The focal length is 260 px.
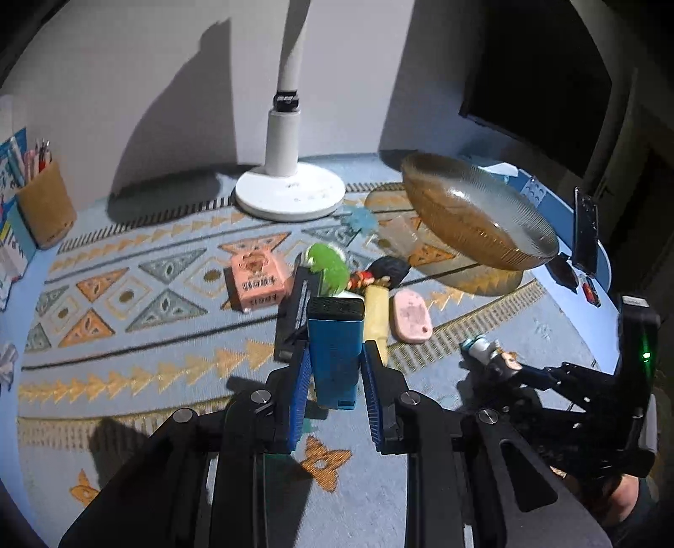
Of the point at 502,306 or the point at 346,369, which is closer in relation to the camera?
the point at 346,369

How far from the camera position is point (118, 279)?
210 millimetres

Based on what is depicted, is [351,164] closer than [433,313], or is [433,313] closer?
[433,313]

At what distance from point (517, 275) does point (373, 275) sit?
246 millimetres

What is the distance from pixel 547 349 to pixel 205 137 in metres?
0.565

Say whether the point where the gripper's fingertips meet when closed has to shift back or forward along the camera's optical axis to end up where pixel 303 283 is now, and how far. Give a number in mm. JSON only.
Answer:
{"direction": "forward", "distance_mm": 83}

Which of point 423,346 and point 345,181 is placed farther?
point 345,181

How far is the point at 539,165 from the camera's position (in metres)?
0.689

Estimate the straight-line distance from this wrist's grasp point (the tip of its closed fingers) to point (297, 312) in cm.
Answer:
7.5

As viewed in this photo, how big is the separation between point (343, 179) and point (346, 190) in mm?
38

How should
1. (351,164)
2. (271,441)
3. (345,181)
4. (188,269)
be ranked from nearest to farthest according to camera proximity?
(271,441)
(188,269)
(345,181)
(351,164)

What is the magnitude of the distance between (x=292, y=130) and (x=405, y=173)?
0.163 m

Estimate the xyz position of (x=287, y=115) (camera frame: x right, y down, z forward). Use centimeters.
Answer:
(-6.1, -21.7, 28.6)

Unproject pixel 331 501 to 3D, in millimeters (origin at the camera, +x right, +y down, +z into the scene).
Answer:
(-1, 143, 123)

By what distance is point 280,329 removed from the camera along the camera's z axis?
210mm

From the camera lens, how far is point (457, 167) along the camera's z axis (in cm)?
40.4

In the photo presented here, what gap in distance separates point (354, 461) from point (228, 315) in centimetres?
15.4

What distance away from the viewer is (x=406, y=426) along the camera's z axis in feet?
0.224

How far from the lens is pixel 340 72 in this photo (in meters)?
0.320

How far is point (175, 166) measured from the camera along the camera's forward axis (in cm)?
33.5

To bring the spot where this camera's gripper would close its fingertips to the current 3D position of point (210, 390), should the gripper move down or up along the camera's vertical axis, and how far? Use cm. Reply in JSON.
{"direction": "down", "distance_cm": 4.6}

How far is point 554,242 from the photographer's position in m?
0.276

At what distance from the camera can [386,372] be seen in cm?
9.3

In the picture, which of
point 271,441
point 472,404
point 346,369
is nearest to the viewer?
point 271,441

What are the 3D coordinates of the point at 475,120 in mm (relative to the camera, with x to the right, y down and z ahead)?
(259, -294, 354)

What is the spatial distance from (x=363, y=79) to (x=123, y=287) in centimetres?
46.2

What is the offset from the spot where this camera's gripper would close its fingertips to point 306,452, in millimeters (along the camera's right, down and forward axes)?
(-18, 80, 15)
